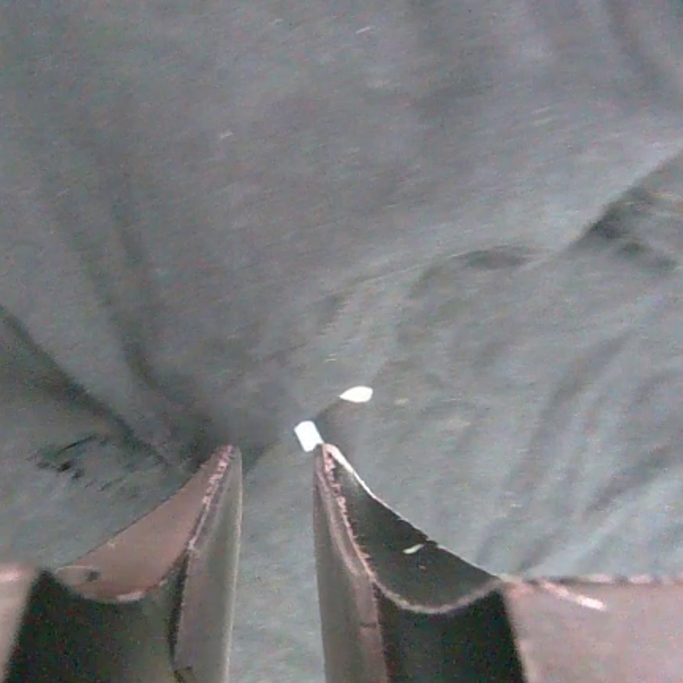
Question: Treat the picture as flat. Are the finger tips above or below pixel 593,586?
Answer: above

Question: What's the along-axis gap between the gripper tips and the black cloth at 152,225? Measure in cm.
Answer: about 2.6 centimeters

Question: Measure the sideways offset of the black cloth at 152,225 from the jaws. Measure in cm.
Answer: 2.6 centimeters left

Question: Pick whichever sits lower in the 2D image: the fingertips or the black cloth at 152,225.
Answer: the fingertips

